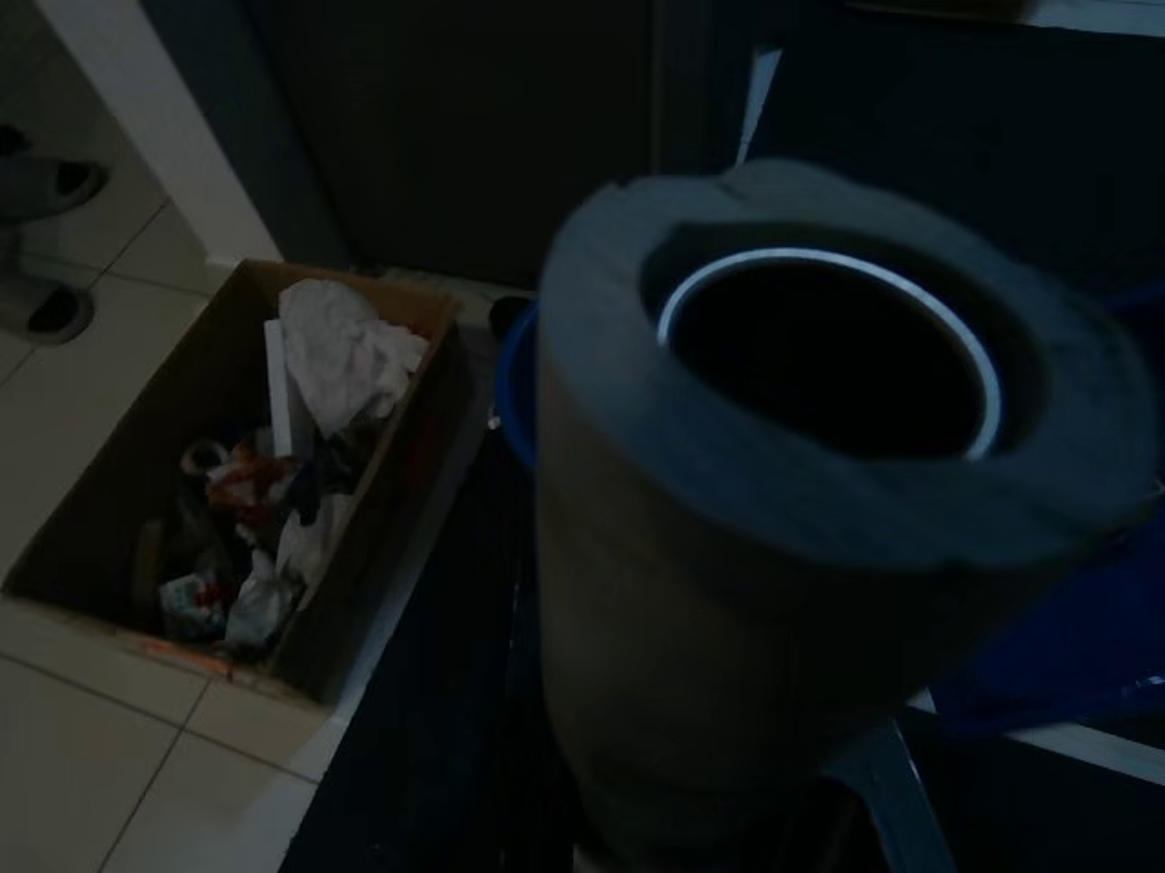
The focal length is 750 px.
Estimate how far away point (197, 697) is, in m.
0.843
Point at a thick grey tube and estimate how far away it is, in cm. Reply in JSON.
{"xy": [758, 582], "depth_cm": 3.9}
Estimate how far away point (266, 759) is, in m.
0.802
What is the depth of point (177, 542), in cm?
87.7
